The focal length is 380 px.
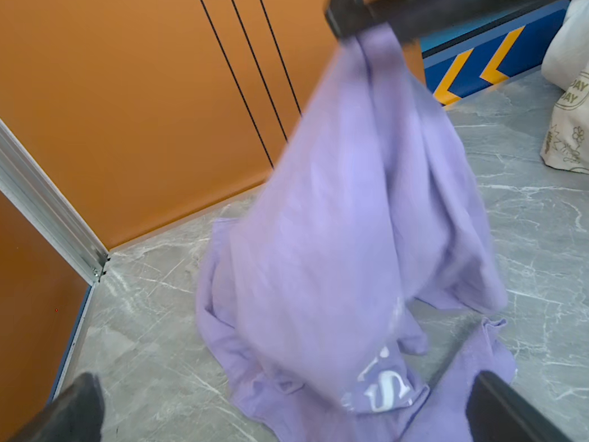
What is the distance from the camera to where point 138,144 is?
1.861 ft

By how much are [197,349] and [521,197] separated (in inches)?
15.14

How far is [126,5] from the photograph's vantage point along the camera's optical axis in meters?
0.46

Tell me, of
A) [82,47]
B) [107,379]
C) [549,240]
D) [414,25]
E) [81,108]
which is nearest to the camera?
[414,25]

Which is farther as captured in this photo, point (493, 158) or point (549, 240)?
point (493, 158)

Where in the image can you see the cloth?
[345,227]

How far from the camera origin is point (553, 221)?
1.247 ft

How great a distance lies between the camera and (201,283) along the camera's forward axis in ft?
1.54

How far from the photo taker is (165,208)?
0.64m

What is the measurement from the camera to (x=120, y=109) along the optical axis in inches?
20.91

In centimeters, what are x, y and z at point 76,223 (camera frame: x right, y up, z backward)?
(-35.6, -0.1, -61.3)

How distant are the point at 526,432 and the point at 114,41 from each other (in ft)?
1.82

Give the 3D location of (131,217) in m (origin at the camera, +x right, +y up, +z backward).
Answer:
(-0.276, 0.009, -0.637)

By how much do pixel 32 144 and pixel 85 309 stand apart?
0.25 metres

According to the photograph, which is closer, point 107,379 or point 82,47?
point 107,379

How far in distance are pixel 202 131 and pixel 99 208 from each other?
0.21 metres

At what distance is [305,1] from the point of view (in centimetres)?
49.1

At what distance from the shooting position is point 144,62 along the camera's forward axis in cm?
50.0
